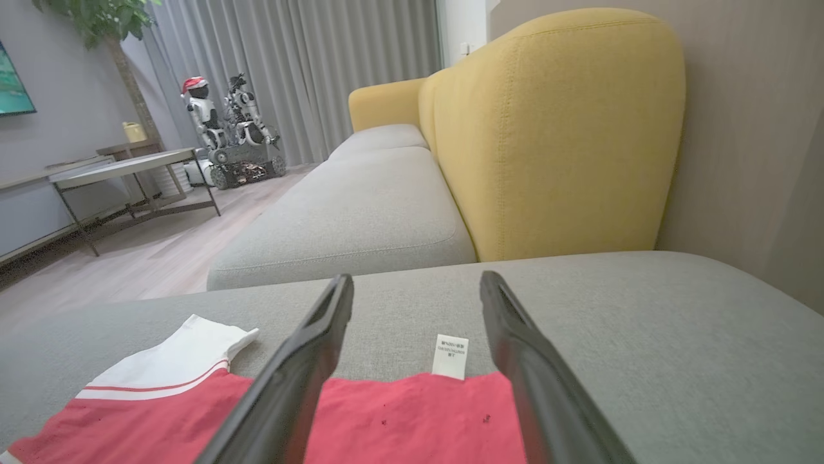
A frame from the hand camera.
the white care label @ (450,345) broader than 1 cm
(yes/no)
Yes
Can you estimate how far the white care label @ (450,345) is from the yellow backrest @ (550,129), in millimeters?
That's roughly 372 mm.
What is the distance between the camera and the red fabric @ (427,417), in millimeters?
223 mm.
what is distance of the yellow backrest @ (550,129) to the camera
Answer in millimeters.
461 mm or so.
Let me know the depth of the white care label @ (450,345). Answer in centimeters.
Estimated at 25.5 cm.
